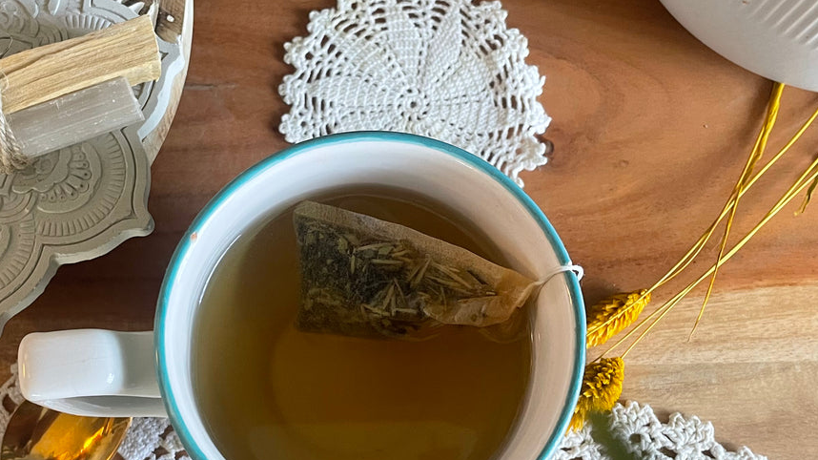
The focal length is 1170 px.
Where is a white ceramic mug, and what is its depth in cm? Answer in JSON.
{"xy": [250, 207], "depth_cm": 28.3}
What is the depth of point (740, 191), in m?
0.33
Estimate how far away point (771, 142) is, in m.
0.35
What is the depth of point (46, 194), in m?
0.32
